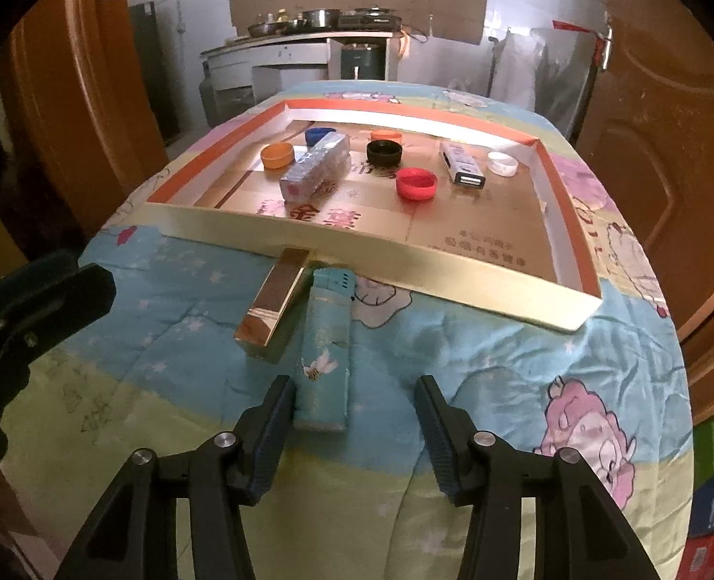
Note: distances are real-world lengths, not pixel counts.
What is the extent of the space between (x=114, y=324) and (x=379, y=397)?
17.1 centimetres

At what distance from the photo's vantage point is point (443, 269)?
13.6 cm

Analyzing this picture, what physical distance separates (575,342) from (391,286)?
11.3cm

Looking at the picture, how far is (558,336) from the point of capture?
0.134 metres

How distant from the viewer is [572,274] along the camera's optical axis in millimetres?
149

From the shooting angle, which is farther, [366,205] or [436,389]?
[366,205]

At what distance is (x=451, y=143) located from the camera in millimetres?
275

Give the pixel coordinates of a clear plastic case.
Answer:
(318,167)

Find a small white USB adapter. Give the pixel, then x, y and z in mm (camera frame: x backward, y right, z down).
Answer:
(461, 164), at (-214, 84, -102)

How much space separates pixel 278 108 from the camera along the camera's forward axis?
295mm

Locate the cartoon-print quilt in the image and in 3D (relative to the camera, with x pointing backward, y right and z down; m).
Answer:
(483, 351), at (-0.132, 0.062, 0.029)

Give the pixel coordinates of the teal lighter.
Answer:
[323,356]

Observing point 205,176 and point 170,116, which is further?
point 170,116

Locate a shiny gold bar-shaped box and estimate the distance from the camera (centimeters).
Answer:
[272, 303], 13.5 centimeters

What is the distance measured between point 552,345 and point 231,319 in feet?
0.569

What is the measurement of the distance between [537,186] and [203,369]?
29.6 cm

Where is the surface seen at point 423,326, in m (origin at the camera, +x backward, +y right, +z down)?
(-0.142, 0.033, 0.018)

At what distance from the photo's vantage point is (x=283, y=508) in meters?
0.091

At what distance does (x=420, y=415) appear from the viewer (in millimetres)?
105

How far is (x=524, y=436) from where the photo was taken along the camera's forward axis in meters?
0.105

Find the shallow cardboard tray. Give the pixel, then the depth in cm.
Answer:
[411,260], 13.9 cm

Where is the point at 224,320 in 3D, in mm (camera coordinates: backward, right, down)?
(-148, -71, 16)

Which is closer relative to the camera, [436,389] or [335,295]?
[436,389]
